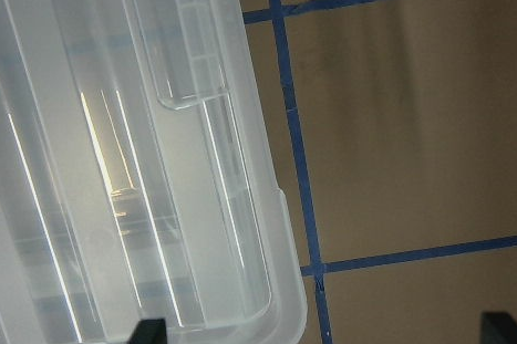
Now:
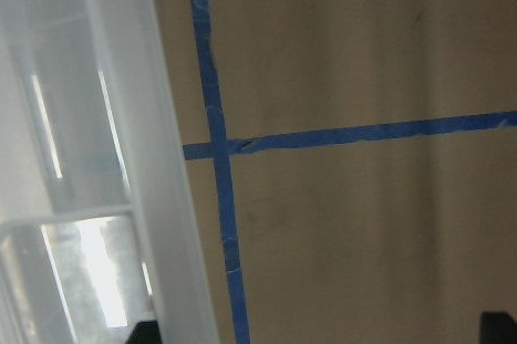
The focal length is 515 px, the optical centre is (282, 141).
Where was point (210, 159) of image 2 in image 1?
[270, 21]
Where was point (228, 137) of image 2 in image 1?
[282, 3]
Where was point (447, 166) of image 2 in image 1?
[446, 16]
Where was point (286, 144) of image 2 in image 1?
[324, 6]
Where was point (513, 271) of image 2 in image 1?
[507, 100]
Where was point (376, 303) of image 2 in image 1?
[402, 132]
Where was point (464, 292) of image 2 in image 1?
[470, 120]
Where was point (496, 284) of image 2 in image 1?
[495, 112]
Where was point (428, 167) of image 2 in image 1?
[432, 17]
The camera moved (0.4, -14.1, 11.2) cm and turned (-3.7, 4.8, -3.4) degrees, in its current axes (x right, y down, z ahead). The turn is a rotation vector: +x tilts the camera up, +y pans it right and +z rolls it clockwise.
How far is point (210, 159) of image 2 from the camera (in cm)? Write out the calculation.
Same point in image 1: (270, 21)
Lens distortion: small
Corrected for the turn = (270, 21) rotated by (3.7, -4.8, 3.4) degrees = (234, -17)
Disparity in y = -17 - 159 = -176 px
Pixels from centre = -17 - 141 = -158 px
Depth = (focal length × move down - pixels from centre × move ahead) / disparity = (515 × (-14.1) - (-158) × 11.2) / (-176) = (-7261.5 - (-1769.6)) / (-176) = -5491.9 / (-176) = 31.2 cm
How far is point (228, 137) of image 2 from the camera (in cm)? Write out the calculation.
Same point in image 1: (282, 3)
Lens distortion: small
Corrected for the turn = (282, 3) rotated by (3.7, -4.8, 3.4) degrees = (248, -35)
Disparity in y = -35 - 137 = -172 px
Pixels from centre = -35 - 141 = -176 px
Depth = (focal length × move down - pixels from centre × move ahead) / disparity = (515 × (-14.1) - (-176) × 11.2) / (-172) = (-7261.5 - (-1971.2)) / (-172) = -5290.3 / (-172) = 30.8 cm
